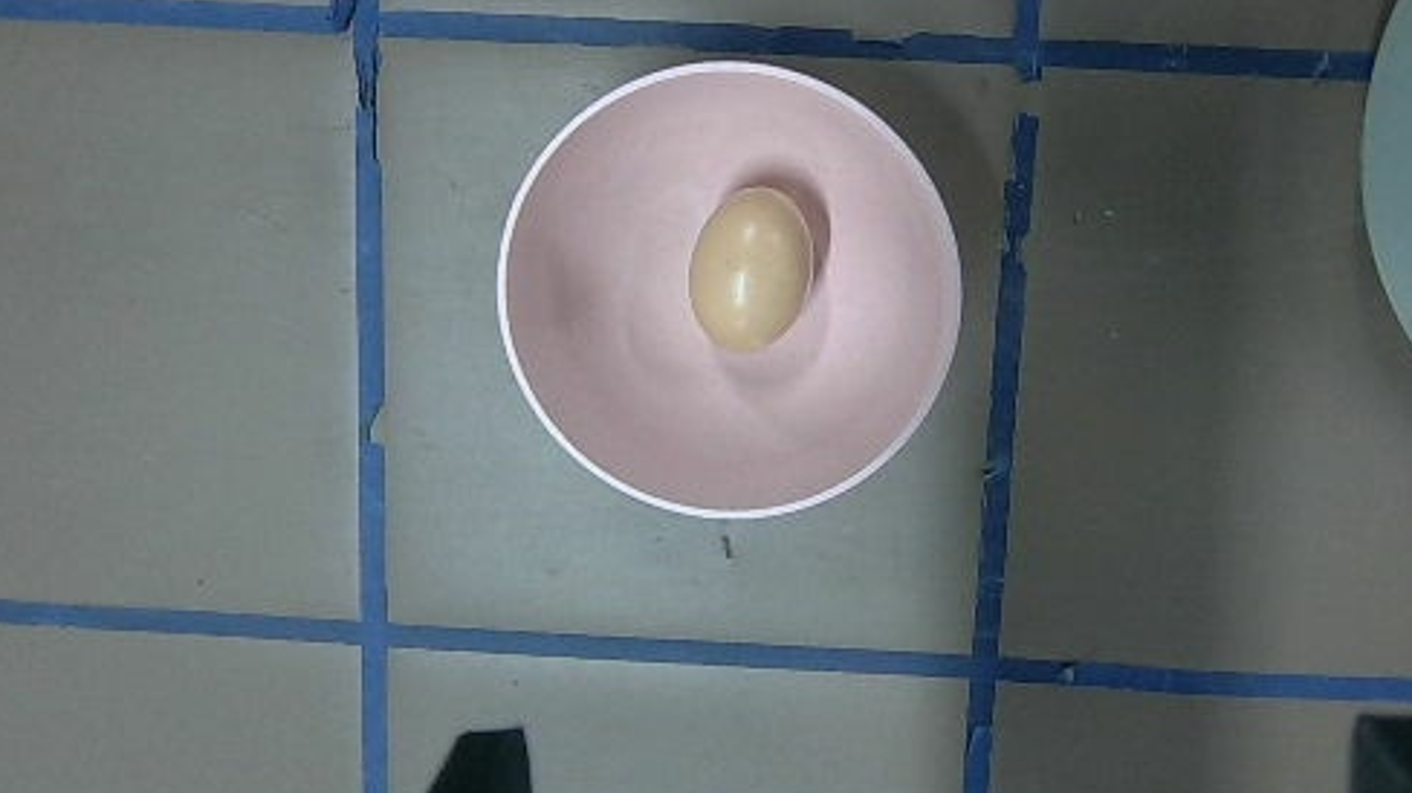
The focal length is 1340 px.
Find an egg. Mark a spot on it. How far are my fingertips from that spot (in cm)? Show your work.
Where the fingertips would meet: pixel (930, 760), depth ≈ 16.0 cm
Egg: pixel (750, 261), depth ≈ 46.0 cm
Ahead = object depth − fingertip depth = 46.0 − 16.0 = 30.0 cm
Right of the fingertips ≈ -4.0 cm
Down from the fingertips ≈ -6.2 cm
Distance = √(ahead² + right² + down²) = √(30.0² + (-4.0)² + (-6.2)²) = 30.9 cm
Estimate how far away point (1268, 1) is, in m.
0.474
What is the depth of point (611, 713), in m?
0.530
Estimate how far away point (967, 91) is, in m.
0.484
